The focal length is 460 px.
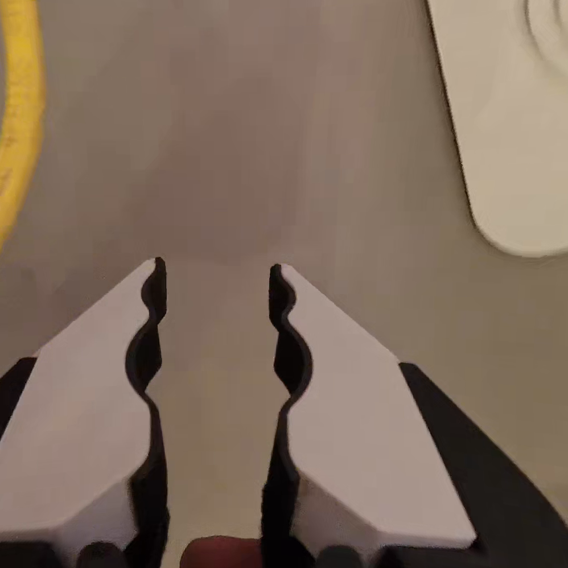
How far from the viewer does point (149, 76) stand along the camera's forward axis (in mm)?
260

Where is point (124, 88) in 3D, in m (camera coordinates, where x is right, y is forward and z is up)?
(-0.093, 0.260, 0.111)

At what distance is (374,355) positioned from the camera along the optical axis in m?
0.098

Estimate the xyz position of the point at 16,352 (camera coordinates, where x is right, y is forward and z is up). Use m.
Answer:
(-0.162, 0.253, -0.042)

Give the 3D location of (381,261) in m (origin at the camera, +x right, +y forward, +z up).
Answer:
(0.049, 0.258, 0.010)

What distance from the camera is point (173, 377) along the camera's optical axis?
0.254 metres

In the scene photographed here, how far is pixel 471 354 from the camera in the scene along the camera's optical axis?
0.257 meters

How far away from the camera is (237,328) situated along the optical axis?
25.6cm

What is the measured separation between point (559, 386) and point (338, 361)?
0.685 feet

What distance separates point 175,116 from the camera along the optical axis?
26.0 cm

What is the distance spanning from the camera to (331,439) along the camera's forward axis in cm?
7.7

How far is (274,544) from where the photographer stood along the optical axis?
245 millimetres

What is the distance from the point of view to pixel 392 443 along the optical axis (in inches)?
3.08
